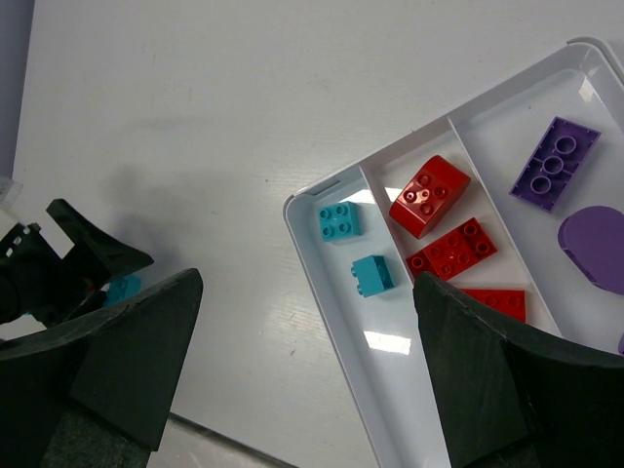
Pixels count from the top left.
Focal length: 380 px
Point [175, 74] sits 47.1 cm from the camera.
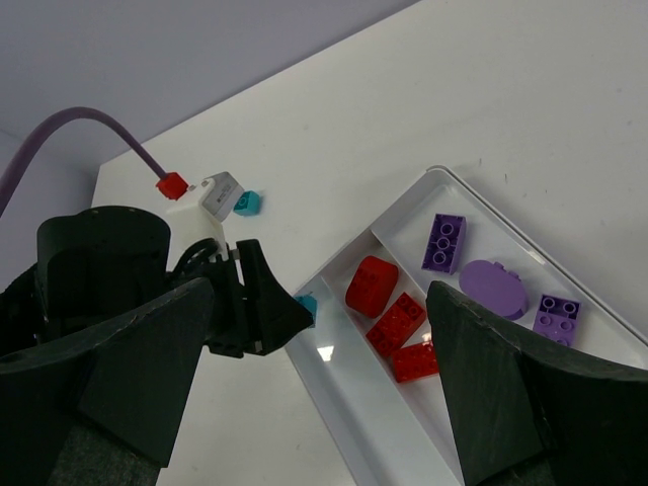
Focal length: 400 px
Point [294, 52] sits 67.2 cm from the camera.
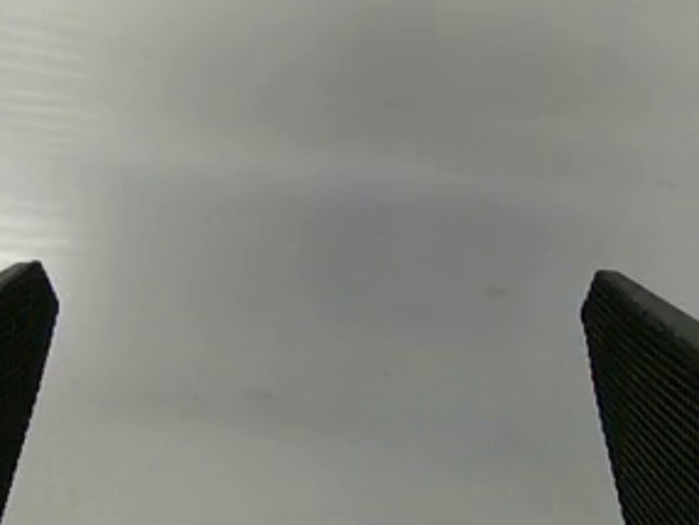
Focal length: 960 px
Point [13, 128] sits 26.0 cm from the camera.
